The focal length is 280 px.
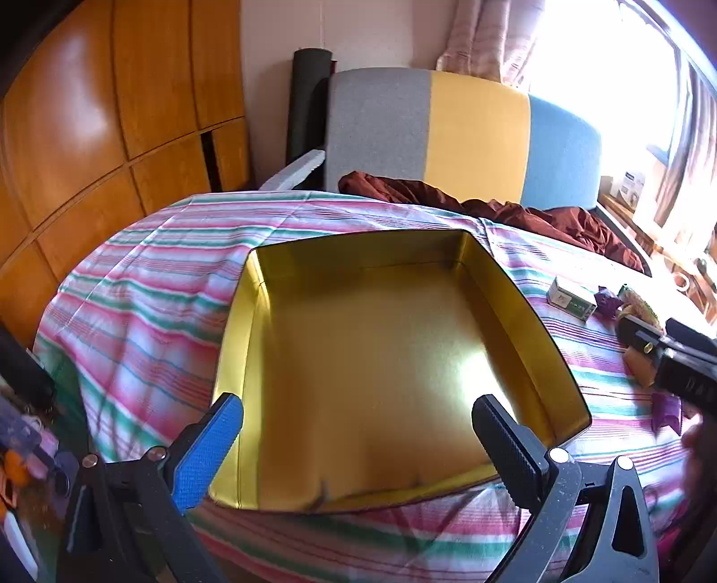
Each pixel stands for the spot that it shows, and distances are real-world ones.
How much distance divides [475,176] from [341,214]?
2.214 ft

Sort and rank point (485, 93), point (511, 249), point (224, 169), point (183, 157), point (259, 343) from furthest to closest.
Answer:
point (224, 169)
point (183, 157)
point (485, 93)
point (511, 249)
point (259, 343)

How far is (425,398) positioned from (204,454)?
0.622 ft

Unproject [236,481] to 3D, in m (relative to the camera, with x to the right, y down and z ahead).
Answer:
(-0.093, 0.129, 0.169)

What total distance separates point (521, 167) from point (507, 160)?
0.061 meters

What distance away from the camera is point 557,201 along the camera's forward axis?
0.788 m

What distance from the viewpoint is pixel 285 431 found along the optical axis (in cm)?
20.4

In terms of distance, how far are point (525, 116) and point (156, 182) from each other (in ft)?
4.337

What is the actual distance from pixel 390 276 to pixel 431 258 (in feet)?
0.209

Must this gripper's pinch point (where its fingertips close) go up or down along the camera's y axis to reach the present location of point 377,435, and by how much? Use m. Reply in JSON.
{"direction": "down", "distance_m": 0.061}

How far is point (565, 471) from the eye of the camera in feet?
0.170

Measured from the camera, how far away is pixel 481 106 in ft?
2.265

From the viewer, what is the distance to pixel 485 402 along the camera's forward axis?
0.095m

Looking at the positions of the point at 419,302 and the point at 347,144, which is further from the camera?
the point at 347,144

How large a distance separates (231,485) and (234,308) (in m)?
0.154

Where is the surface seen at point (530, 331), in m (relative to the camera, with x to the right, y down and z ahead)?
(0.168, 0.017, 0.228)

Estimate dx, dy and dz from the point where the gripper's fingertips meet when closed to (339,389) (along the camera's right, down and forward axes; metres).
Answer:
(-0.015, 0.030, 0.103)

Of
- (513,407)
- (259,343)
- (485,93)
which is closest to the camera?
(513,407)

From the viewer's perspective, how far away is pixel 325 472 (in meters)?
0.182

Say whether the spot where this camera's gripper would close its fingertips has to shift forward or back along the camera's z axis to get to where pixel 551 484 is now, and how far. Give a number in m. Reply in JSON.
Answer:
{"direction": "back", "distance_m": 0.080}

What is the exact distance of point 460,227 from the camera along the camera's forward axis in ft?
1.430

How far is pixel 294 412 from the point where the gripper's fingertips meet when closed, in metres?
0.111

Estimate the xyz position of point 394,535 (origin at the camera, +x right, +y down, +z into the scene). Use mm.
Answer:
(27, 154, 145)

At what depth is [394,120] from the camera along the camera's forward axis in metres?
0.797

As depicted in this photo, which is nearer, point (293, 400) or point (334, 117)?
point (293, 400)

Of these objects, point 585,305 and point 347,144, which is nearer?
point 585,305

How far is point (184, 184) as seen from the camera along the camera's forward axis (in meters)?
0.813
